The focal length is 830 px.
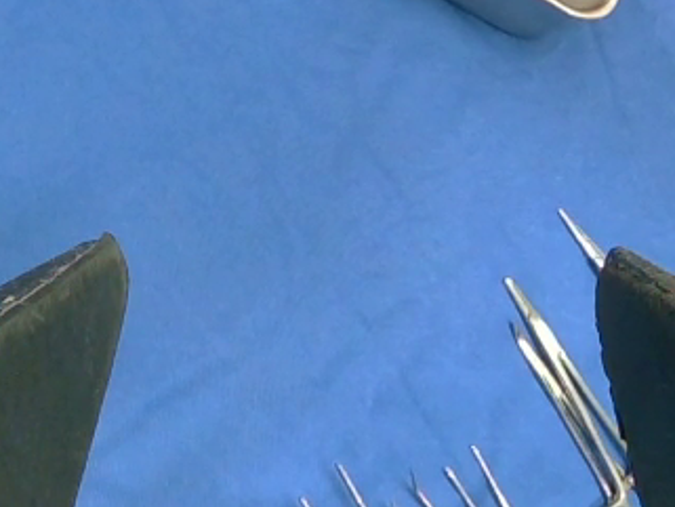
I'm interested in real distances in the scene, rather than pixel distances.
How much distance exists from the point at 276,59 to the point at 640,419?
25.7cm

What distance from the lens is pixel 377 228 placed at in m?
0.36

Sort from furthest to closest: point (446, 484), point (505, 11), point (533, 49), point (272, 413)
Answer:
point (533, 49)
point (505, 11)
point (446, 484)
point (272, 413)

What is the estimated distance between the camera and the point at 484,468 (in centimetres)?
36.3

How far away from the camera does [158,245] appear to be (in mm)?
315

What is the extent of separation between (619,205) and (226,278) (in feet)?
0.71

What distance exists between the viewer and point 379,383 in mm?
347

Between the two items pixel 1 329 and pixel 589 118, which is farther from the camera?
pixel 589 118

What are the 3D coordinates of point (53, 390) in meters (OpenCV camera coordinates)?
(-0.041, 0.019, 0.122)

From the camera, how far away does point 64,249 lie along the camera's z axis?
0.980 feet

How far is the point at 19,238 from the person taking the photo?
0.960 feet

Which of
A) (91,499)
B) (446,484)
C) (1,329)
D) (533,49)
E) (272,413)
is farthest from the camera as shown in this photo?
(533,49)

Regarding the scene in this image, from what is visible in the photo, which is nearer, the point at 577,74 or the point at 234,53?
the point at 234,53

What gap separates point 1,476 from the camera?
0.349 ft

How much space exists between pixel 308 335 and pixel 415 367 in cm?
5.1

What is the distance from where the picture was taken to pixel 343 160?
0.36m

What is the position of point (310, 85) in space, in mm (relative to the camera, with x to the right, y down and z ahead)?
(-12, -73, 354)

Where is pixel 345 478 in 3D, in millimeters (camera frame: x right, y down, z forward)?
(4, 87, 332)

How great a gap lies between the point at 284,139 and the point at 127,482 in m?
0.14

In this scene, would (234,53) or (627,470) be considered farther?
(627,470)

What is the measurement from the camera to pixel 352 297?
34.7cm

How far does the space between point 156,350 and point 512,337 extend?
162 mm

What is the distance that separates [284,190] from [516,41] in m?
0.16
